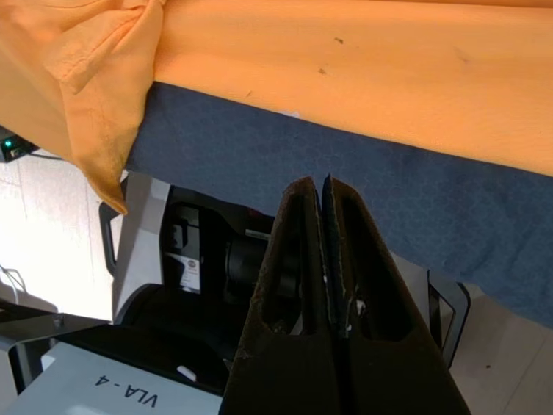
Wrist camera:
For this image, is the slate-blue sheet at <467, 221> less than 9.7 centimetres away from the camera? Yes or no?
no
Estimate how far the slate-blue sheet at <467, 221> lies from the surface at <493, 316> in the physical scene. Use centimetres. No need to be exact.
roughly 74 centimetres
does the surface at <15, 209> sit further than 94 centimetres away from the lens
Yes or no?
yes
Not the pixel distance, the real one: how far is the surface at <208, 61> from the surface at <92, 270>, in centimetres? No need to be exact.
roughly 111 centimetres
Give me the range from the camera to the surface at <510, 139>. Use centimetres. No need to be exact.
roughly 17 centimetres
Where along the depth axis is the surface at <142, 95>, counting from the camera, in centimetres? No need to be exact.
roughly 23 centimetres
